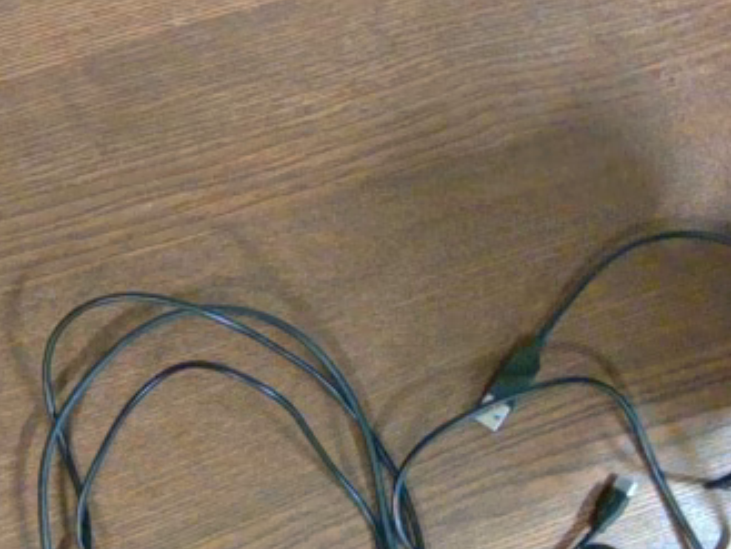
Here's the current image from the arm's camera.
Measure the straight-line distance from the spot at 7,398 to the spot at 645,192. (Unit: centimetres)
32.5 centimetres

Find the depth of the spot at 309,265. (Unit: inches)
13.7 inches

